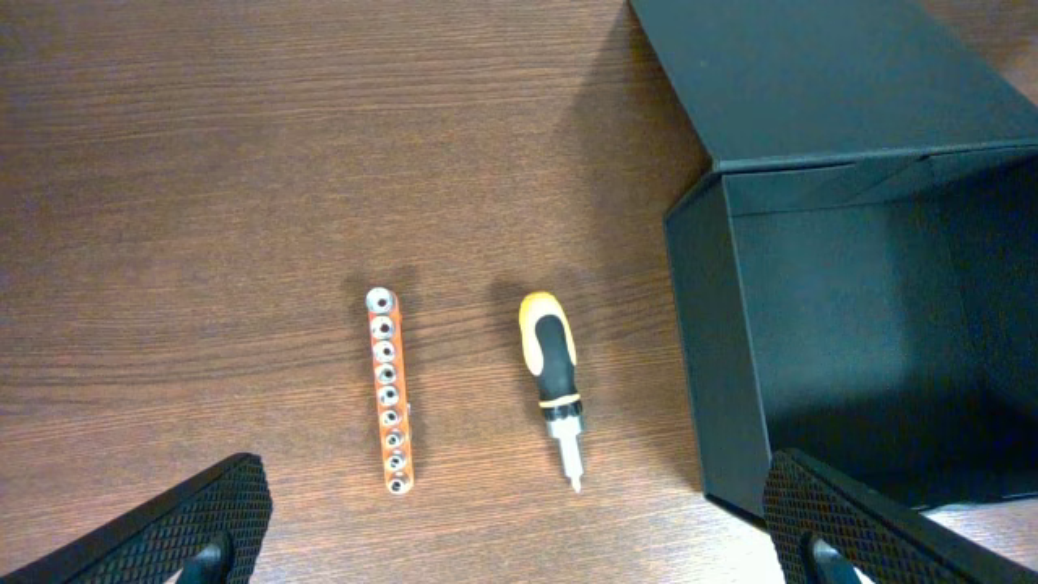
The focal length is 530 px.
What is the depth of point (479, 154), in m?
0.35
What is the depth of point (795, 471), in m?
0.09
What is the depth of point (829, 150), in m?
0.28
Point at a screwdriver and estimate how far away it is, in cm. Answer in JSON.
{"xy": [549, 351], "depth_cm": 30.3}
